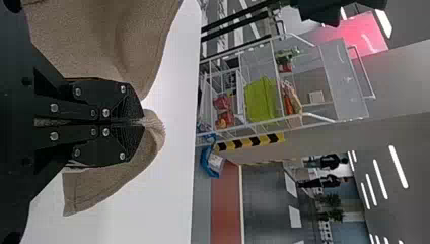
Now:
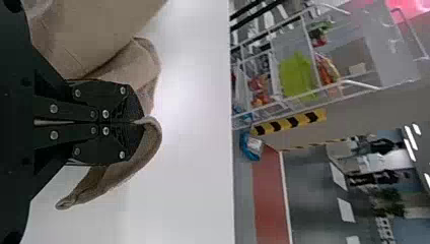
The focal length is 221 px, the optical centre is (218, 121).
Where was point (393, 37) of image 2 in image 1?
[348, 74]
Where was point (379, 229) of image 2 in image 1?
[321, 231]
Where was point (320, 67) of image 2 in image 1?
[285, 95]
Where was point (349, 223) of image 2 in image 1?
[297, 228]
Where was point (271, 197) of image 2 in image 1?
[227, 212]
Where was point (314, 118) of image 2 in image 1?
[275, 139]
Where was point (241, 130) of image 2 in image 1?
[203, 147]
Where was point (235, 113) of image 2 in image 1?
[198, 131]
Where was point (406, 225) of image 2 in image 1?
[343, 227]
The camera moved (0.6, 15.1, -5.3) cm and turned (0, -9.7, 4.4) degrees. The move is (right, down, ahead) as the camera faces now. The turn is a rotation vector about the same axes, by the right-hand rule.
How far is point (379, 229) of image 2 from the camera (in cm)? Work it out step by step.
Same point in image 1: (321, 231)
Lens distortion: small
With the camera's turn undone = (321, 231) rotated by (0, 9.7, -4.4) degrees = (380, 232)
Shift in y = 232 − 229 = 3 px, too small to triangulate
Estimated depth ≈ 1140.9 cm
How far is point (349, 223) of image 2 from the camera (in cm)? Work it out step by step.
Same point in image 1: (297, 228)
Lens distortion: small
With the camera's turn undone = (297, 228) rotated by (0, 9.7, -4.4) degrees = (351, 229)
Shift in y = 229 − 223 = 6 px, too small to triangulate
Estimated depth ≈ 605.9 cm
